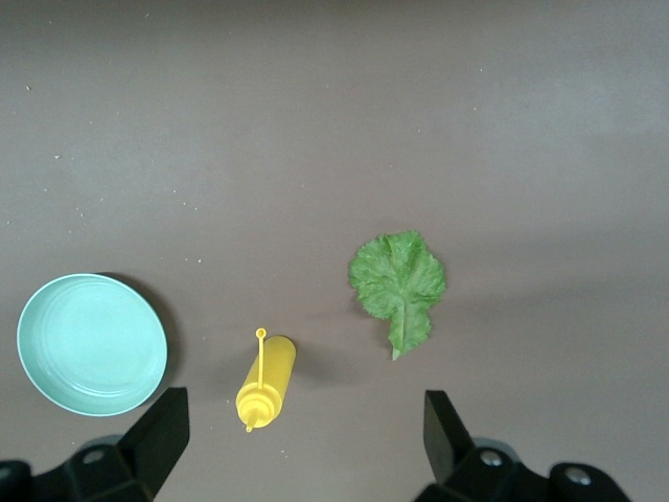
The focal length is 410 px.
If the lettuce leaf were knocked directly away from the yellow squeeze bottle near (258, 402), would it slide toward the left or right edge of the picture?
1. right
2. left
-> 1. right
If the camera were centred on the yellow squeeze bottle near (258, 402) and should pan to centre the lettuce leaf, which pan direction would be an error, left or right?
1. left
2. right
-> 1. left
If you crop this photo from the top edge downward, is the yellow squeeze bottle near (258, 402) the last of the two to be cut away, compared with the lettuce leaf?
1. yes
2. no
-> 1. yes
If the picture were flipped upside down, would the yellow squeeze bottle near (258, 402) be below the lettuce leaf?
1. no
2. yes
-> 1. no
